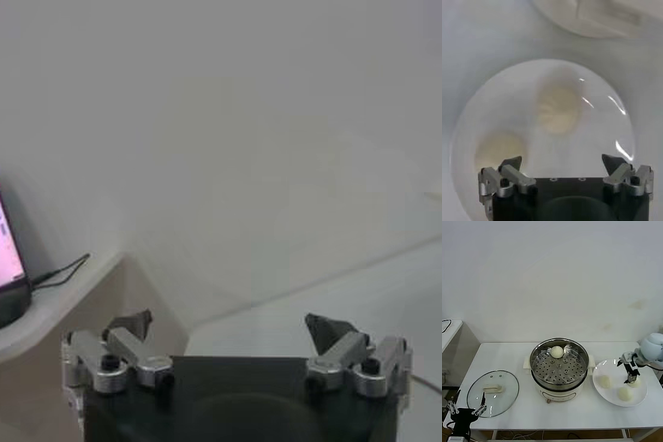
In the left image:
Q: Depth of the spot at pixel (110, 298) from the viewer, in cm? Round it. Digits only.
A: 81
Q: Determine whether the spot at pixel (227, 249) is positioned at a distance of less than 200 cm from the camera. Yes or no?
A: Yes
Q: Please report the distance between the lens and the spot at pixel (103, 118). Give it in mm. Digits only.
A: 707
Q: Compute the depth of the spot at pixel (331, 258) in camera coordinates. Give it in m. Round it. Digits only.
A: 0.74
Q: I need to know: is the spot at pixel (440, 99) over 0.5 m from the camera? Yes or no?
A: Yes
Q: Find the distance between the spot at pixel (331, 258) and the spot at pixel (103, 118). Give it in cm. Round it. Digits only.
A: 49
